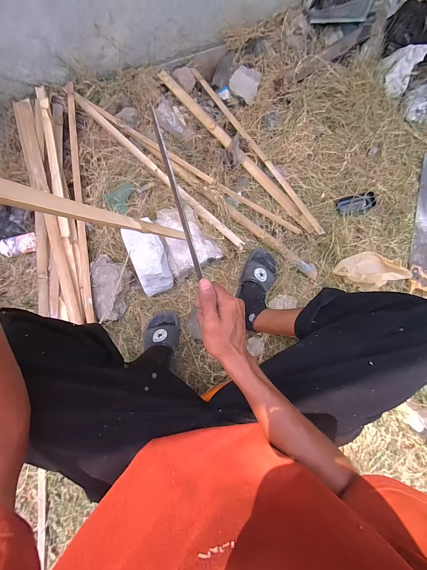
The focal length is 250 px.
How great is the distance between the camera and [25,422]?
24.5cm

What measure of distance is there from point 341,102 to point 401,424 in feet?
3.21

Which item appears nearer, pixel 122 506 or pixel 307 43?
pixel 122 506

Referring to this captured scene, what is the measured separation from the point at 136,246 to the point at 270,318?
1.312 ft

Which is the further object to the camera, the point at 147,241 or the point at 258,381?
the point at 147,241

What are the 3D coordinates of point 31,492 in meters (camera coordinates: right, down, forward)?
(-0.508, 0.578, 0.691)

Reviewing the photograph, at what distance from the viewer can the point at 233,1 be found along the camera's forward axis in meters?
0.76

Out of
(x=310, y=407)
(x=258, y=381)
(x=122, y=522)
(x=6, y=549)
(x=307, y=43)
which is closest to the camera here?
(x=6, y=549)

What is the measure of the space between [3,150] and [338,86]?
1.09 meters

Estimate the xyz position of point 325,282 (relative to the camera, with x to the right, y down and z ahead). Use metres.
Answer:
(0.350, -0.007, 0.770)

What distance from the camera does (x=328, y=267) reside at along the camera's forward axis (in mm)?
760

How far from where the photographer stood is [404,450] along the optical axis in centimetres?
68.5

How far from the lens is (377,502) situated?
257mm

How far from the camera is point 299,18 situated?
2.680 feet

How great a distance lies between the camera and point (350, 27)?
2.728ft

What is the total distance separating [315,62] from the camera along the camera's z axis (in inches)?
31.12

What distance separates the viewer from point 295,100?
31.10 inches

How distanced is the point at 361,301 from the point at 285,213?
0.40 metres

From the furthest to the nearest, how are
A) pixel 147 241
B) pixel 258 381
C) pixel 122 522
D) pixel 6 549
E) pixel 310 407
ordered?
1. pixel 147 241
2. pixel 310 407
3. pixel 258 381
4. pixel 122 522
5. pixel 6 549

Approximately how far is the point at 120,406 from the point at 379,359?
0.40m

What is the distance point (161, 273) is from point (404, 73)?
102.5cm

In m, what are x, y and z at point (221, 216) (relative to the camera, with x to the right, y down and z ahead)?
(0.025, -0.208, 0.757)

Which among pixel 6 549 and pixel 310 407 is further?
pixel 310 407
